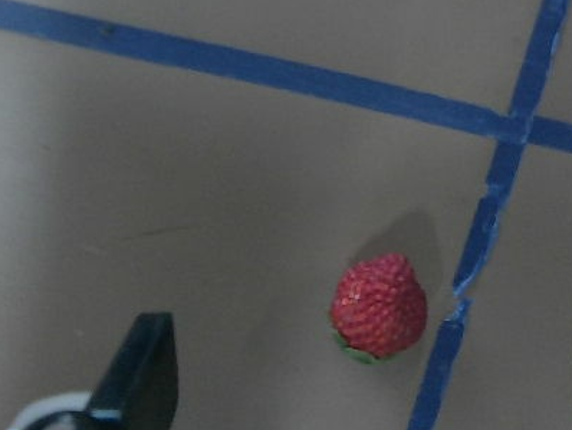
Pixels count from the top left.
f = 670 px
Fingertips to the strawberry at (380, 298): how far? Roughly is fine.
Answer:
Approximately 0.05 meters.
